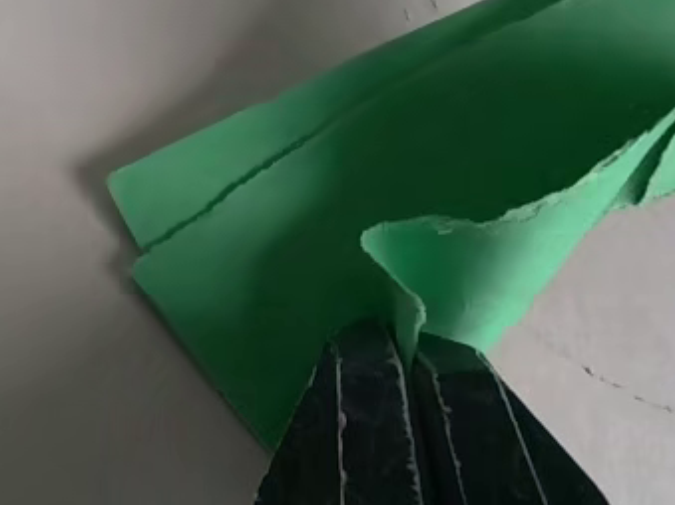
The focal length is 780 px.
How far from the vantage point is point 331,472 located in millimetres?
67

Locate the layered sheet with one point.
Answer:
(542, 164)

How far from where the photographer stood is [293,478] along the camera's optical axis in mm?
68

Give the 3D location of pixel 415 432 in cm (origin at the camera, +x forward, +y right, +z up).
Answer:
(7.6, 0.8, -1.8)

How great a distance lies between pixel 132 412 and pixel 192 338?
0.012m

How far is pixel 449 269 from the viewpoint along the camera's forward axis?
10.3cm

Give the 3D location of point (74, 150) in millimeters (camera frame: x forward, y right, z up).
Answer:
(92, -31, 12)

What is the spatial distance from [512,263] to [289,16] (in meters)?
0.054

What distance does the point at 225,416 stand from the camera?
3.59 inches

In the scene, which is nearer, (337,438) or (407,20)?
(337,438)

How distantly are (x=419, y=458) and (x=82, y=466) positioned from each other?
0.034 meters

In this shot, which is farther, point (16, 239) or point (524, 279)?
point (524, 279)

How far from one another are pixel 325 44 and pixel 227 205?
0.040m

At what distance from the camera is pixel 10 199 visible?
8.5 cm

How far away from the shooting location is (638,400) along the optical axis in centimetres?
15.3

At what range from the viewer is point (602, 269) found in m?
0.162

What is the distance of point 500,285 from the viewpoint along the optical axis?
107mm

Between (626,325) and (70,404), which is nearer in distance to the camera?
(70,404)
